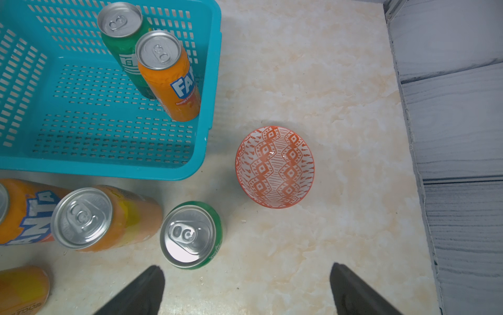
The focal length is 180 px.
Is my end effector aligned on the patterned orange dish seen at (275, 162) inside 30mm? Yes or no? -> no
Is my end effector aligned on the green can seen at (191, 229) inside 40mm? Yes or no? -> no
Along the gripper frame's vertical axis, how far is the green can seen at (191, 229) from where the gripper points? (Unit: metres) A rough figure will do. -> down: 0.04
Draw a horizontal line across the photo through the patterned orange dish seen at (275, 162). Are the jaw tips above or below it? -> below
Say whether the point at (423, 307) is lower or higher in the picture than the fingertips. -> lower
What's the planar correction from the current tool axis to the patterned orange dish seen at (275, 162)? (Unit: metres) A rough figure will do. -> right: 0.04, down: 0.04
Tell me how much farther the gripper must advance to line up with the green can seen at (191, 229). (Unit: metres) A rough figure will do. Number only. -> 0.07
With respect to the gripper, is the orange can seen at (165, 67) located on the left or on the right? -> left
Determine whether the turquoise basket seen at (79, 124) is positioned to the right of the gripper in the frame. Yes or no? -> no
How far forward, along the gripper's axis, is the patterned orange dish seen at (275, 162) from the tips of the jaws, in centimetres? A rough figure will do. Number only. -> 21
